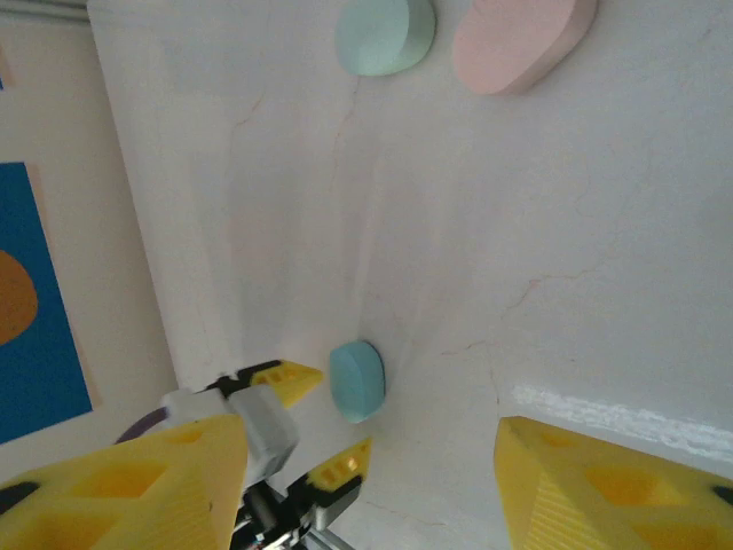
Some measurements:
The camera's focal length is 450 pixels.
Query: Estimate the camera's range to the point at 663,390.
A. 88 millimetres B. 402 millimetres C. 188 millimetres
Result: C
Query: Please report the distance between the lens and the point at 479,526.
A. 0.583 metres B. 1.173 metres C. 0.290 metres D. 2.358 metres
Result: C
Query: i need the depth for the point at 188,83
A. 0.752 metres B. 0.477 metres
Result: B
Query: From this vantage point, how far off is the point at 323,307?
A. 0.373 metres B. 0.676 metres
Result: A
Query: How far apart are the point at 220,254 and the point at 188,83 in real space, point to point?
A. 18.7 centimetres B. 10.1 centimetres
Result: A
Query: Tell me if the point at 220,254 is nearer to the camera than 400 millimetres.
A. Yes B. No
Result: B
